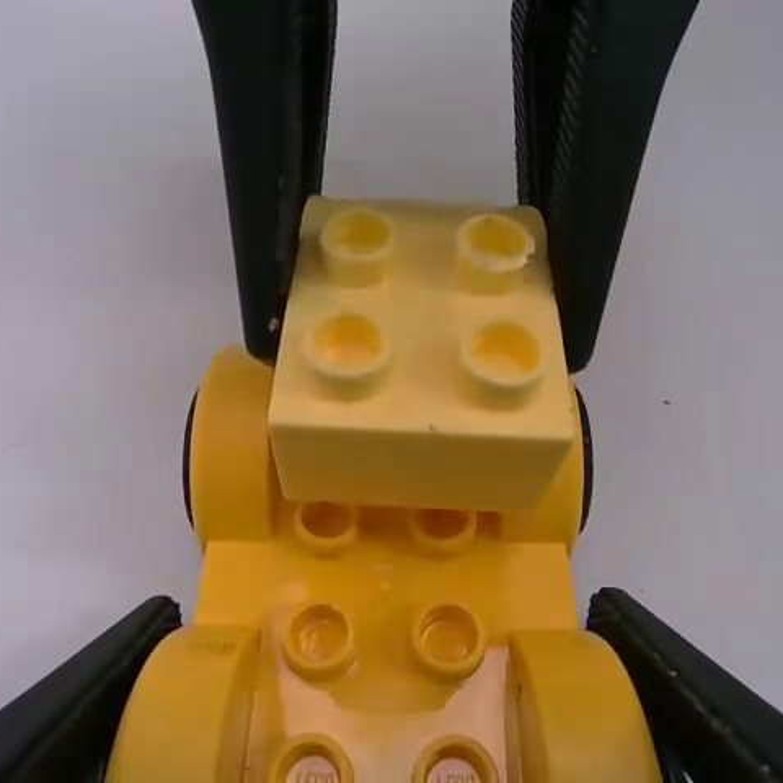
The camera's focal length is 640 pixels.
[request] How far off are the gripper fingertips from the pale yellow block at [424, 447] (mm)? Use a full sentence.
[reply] The Euclidean distance from the gripper fingertips to the pale yellow block at [424, 447] is 39 mm.
